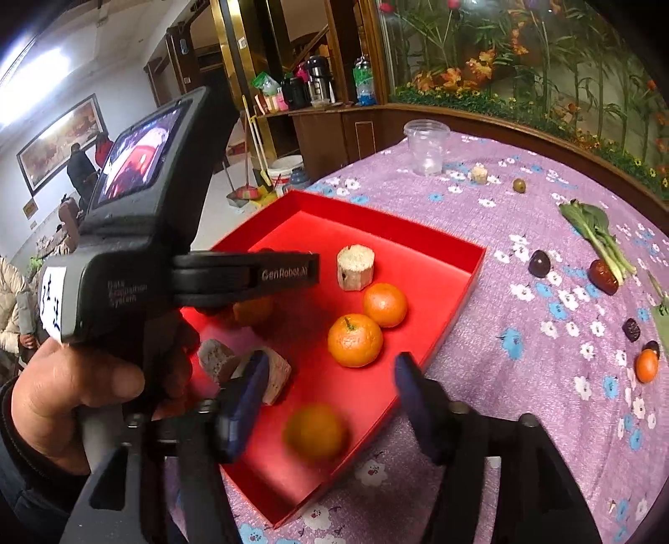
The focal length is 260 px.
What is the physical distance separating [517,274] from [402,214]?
16.0 centimetres

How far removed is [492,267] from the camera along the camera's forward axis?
0.224 metres

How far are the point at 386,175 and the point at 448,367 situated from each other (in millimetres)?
334

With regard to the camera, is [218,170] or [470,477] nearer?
[470,477]

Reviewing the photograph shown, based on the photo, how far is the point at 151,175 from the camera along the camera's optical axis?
0.232ft

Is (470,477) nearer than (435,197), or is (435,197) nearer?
(470,477)

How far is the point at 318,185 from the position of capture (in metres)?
0.377

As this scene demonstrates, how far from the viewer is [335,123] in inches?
50.26

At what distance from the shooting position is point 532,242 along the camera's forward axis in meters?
0.238

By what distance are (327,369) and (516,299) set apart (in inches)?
7.11

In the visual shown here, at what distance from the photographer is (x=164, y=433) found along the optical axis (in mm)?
57

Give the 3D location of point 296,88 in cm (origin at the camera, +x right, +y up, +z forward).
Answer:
(-22.3, 128.7, 127.4)

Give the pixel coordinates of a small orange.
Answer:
(646, 366)

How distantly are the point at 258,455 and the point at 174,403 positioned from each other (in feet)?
0.234

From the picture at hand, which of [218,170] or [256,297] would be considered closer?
[256,297]

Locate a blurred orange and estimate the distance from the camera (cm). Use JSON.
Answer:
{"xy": [316, 431], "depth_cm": 12.5}

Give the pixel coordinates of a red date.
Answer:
[604, 276]

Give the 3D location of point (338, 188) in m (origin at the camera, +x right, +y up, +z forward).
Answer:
(0.012, 0.154, 0.374)

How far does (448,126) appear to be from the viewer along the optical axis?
1008 mm

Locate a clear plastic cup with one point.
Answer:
(427, 147)

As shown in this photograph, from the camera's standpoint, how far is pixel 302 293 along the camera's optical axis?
229mm
